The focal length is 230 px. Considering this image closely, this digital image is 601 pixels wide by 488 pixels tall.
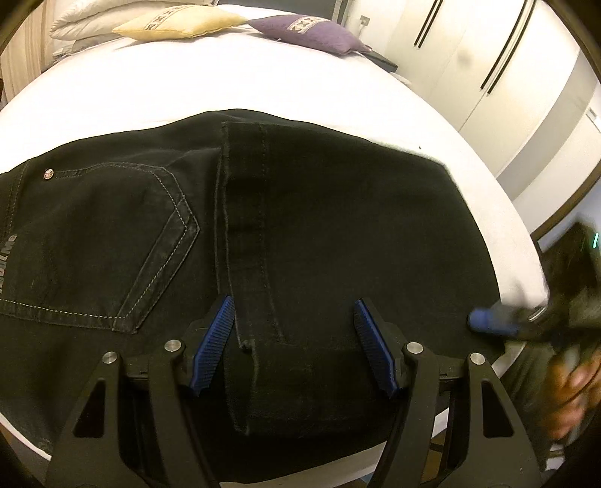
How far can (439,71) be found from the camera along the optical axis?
1167mm

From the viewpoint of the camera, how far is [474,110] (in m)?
1.011

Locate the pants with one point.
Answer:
(319,225)

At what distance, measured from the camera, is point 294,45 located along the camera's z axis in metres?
0.628

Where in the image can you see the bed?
(131, 86)

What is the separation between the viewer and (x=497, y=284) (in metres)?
0.186

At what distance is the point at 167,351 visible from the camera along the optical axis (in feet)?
0.229

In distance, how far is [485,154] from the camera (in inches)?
40.37

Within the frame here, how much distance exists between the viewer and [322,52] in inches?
24.38

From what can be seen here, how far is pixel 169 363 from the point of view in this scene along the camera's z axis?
0.211 ft
